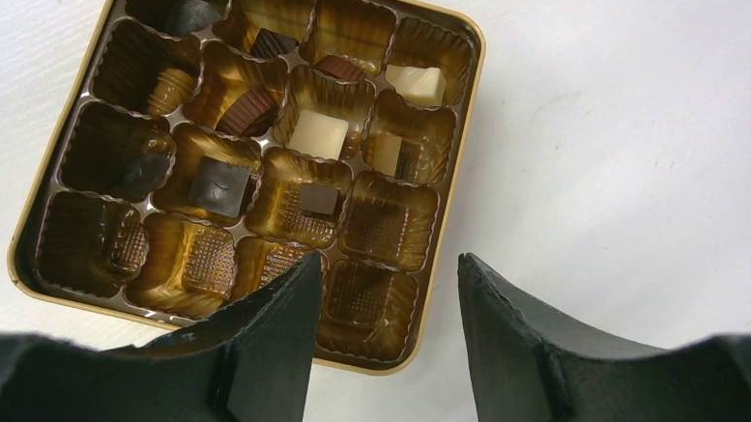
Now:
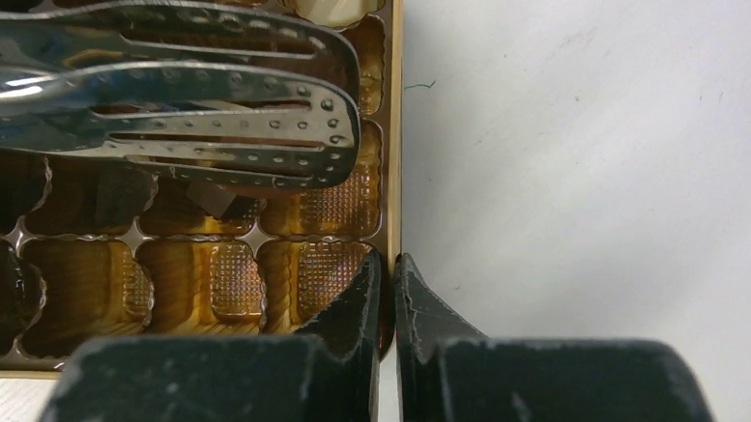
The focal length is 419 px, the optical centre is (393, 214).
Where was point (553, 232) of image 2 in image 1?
[522, 253]
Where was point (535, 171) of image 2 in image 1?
[515, 201]
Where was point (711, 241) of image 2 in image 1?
[650, 281]
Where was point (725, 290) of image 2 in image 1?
[655, 322]
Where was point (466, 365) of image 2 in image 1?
on the gripper
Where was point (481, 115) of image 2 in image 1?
[477, 147]
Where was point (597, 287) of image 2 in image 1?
[552, 304]
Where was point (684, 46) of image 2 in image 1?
[649, 118]
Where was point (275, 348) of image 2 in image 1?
on the gripper
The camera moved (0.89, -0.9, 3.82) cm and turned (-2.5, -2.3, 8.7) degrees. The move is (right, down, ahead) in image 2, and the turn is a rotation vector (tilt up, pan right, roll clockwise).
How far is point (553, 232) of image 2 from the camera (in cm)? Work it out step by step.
Same point in image 1: (522, 253)
Lens distortion: small
With the camera's turn undone = (522, 253) rotated by (2.5, 2.3, -8.7) degrees = (543, 214)
Disparity in y = 214 - 232 = -18 px
Pixels from centre = 214 - 214 = 0 px
Depth = (focal length · move down - pixels from centre · move ahead) / disparity = (419 · (-0.9) - 0 · 3.82) / (-18) = (-377.1 - 0) / (-18) = -377.1 / (-18) = 21.0 cm
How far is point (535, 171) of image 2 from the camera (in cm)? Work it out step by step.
Same point in image 1: (515, 201)
Lens distortion: small
With the camera's turn undone = (515, 201) rotated by (2.5, 2.3, -8.7) degrees = (529, 163)
Disparity in y = 163 - 171 = -8 px, too small to triangulate
Depth by eye ≈ 21.6 cm
